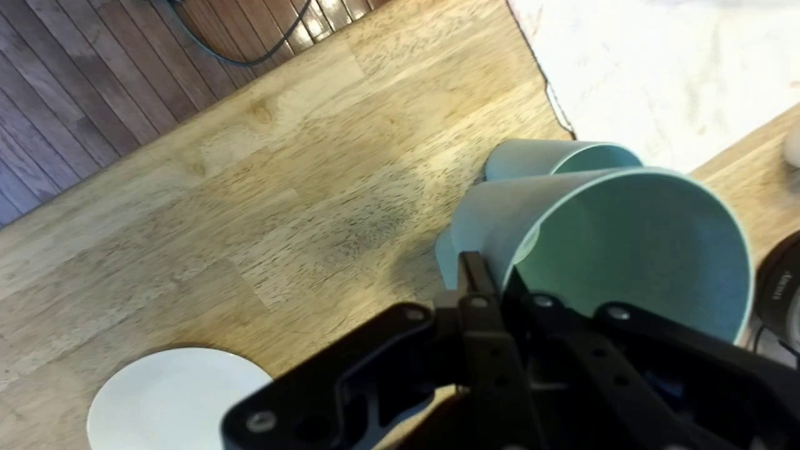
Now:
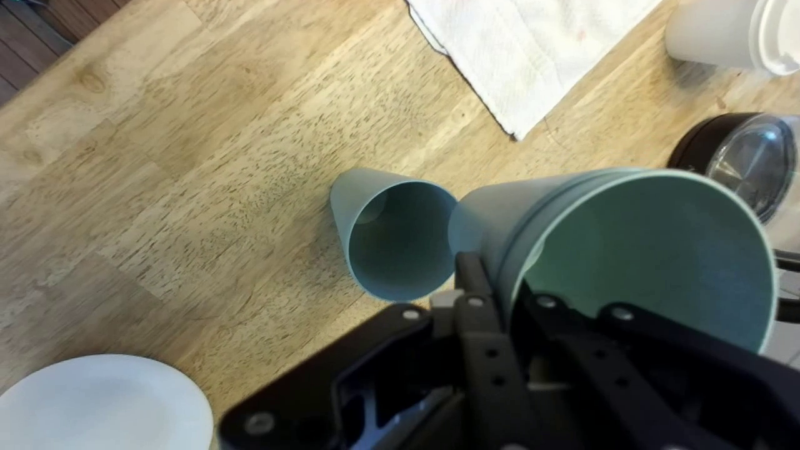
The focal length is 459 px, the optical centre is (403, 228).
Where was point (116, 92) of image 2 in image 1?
[279, 125]
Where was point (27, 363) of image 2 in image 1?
[147, 343]
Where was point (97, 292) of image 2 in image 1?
[219, 293]
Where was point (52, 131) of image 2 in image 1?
[220, 150]
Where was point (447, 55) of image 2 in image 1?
[571, 131]
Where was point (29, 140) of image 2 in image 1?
[200, 155]
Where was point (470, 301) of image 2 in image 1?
on the gripper
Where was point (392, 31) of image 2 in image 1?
[526, 103]
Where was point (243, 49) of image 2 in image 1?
[392, 102]
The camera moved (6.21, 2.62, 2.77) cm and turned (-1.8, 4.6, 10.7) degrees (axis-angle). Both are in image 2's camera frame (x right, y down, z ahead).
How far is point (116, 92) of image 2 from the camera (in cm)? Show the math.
Same point in image 1: (279, 125)
Lens distortion: small
Without the rotation = (279, 125) rotated by (1.8, -4.6, -10.7) degrees = (219, 136)
Shift in x = 219 − 116 = 103 px
Pixels from centre = 219 − 403 = -184 px
Depth = (focal length × move right − pixels from centre × move ahead) / shift = (459 × 6.21 − (-184) × 2.77) / 103 = (2850.39 − (-509.68)) / 103 = 3360.07 / 103 = 32.6 cm
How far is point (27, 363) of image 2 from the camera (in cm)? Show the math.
Same point in image 1: (147, 343)
Lens distortion: small
Without the rotation = (147, 343) rotated by (1.8, -4.6, -10.7) degrees = (125, 384)
Shift in x = 125 − 27 = 98 px
Pixels from centre = 125 − 403 = -278 px
Depth = (focal length × move right − pixels from centre × move ahead) / shift = (459 × 6.21 − (-278) × 2.77) / 98 = (2850.39 − (-770.06)) / 98 = 3620.45 / 98 = 36.9 cm
